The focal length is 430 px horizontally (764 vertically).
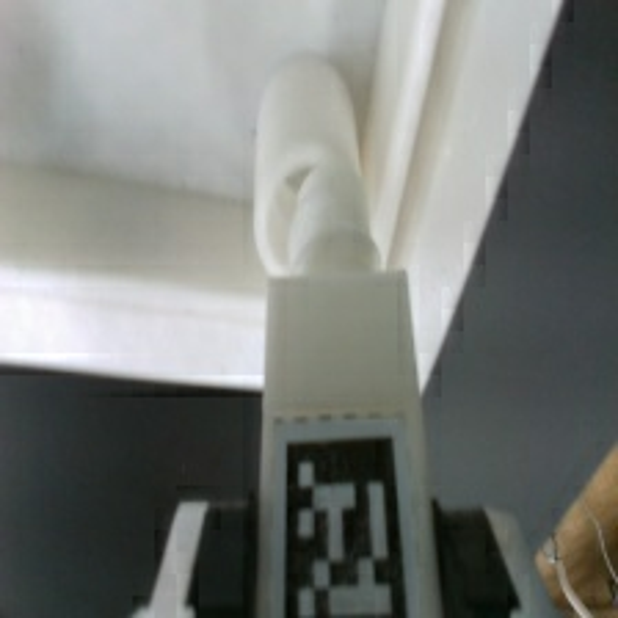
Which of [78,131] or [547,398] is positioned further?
[547,398]

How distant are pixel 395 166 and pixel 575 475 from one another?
209 mm

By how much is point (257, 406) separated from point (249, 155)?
8.6 centimetres

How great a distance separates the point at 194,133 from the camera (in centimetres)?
14.6

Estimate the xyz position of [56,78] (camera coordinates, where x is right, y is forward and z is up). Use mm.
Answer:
(-79, 135, 39)

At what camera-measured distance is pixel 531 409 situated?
231mm

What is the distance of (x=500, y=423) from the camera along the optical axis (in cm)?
23.4

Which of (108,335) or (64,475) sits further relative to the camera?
(64,475)

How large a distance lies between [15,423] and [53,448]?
18 millimetres

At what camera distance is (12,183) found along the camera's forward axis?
14.4cm

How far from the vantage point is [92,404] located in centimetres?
20.5

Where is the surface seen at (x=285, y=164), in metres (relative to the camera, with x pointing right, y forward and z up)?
(-0.008, 0.124, 0.022)

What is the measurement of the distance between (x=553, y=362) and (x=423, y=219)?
4.76 inches

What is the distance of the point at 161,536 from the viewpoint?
0.26 m

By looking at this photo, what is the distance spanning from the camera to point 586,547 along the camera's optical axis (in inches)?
73.07

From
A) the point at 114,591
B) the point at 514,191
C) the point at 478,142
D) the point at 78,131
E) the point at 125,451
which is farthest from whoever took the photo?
the point at 114,591

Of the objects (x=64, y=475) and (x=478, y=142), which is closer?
(x=478, y=142)

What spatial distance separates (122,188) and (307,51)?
6.9 cm

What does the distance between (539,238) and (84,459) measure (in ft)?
0.73

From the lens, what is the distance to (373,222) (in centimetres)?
13.6

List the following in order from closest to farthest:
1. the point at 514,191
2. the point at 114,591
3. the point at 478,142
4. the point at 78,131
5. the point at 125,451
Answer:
the point at 478,142, the point at 78,131, the point at 514,191, the point at 125,451, the point at 114,591

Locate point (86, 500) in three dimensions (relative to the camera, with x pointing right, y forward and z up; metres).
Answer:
(-0.125, 0.241, -0.061)

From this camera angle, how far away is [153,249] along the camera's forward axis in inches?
5.64
